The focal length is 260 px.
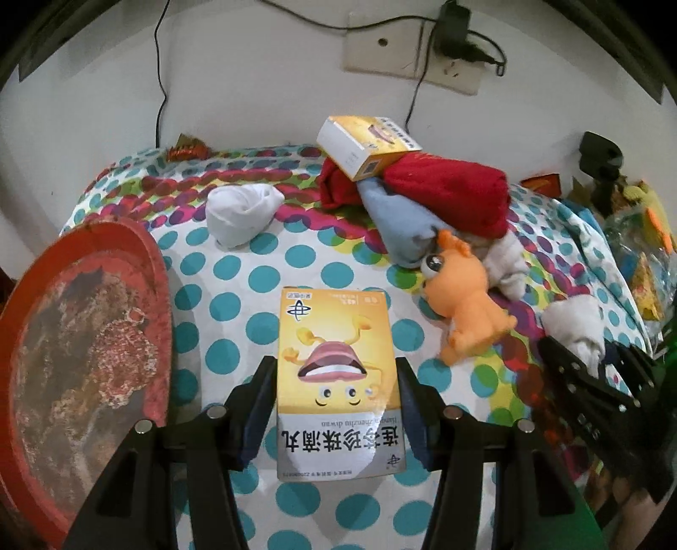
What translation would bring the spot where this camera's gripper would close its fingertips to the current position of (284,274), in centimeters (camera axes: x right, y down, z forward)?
(-3.7, -4.8, 6.3)

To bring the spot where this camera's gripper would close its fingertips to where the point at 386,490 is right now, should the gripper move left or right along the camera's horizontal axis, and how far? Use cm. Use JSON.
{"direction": "right", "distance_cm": 3.0}

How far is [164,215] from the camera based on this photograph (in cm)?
23.2

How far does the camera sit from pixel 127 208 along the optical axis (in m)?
0.237

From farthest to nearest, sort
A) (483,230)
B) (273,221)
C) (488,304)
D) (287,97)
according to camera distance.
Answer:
(287,97) > (273,221) > (483,230) > (488,304)

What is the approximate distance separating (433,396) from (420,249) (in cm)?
11.7

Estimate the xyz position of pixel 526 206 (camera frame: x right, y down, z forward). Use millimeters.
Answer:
(274, -122, 281)

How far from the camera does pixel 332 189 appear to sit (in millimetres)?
218

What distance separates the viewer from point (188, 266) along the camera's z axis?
0.637 feet

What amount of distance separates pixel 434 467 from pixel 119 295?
251 mm

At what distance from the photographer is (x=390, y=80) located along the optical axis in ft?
0.753

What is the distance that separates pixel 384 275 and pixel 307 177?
5.93 inches

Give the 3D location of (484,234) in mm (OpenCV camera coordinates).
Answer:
(108, -41, 160)

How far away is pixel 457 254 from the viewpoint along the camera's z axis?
147 mm

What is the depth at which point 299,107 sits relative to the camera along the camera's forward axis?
0.268 metres

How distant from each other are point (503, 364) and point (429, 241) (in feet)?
0.350

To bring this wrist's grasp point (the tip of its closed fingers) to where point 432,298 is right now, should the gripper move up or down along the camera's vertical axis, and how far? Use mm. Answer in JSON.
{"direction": "up", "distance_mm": 31}

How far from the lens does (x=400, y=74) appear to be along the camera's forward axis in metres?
0.219

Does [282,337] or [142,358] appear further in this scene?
[142,358]

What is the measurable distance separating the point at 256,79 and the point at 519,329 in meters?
0.392

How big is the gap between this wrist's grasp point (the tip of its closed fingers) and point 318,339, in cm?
2.7

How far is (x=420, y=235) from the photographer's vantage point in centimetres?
16.7

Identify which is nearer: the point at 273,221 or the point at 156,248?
the point at 156,248

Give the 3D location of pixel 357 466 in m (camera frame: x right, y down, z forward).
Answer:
(0.009, 0.067, 0.084)

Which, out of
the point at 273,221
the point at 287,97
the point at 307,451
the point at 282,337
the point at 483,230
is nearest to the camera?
the point at 307,451

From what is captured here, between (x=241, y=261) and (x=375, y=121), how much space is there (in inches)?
6.70

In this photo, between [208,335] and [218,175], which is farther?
[218,175]
